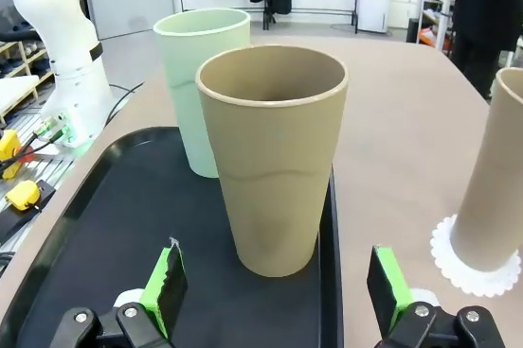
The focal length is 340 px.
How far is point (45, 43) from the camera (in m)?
0.53
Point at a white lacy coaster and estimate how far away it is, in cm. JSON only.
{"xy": [477, 283], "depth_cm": 24.0}
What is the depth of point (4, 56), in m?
2.29
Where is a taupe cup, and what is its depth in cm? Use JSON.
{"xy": [260, 150], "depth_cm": 17.2}
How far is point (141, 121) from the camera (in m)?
0.46
